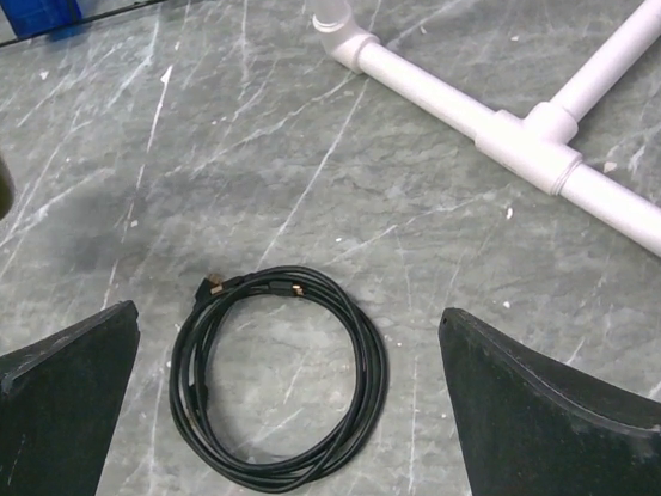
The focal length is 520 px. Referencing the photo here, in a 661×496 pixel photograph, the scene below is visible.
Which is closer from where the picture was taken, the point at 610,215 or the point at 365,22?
the point at 610,215

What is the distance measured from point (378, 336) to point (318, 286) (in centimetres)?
5.8

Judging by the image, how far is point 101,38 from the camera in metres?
0.580

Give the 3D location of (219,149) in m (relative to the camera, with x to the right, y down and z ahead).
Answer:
(-0.104, -0.091, 0.478)

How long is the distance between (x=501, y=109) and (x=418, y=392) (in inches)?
8.90

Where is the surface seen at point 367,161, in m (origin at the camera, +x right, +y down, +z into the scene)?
(0.030, -0.071, 0.430)

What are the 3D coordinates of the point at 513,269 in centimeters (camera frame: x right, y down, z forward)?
(12.8, 1.5, 37.0)

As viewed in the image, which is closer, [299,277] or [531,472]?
[531,472]

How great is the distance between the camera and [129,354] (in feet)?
0.468

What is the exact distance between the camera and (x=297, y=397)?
383 millimetres

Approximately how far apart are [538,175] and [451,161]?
0.071 m

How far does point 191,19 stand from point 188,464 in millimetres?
439

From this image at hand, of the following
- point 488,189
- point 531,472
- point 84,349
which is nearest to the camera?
point 531,472

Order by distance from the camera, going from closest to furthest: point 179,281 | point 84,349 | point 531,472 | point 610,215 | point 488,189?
point 531,472
point 84,349
point 610,215
point 488,189
point 179,281

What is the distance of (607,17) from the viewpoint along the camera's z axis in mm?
411

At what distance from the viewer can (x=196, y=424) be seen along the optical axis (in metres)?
0.379

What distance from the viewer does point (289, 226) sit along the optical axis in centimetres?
43.1

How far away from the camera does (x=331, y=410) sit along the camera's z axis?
1.224 ft

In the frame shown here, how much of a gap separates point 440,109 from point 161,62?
30.8 centimetres

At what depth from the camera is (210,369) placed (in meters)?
0.410

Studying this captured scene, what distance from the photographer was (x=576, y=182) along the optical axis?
34.9cm

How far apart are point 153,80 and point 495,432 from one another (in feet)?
1.722

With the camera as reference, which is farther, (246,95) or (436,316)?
(246,95)
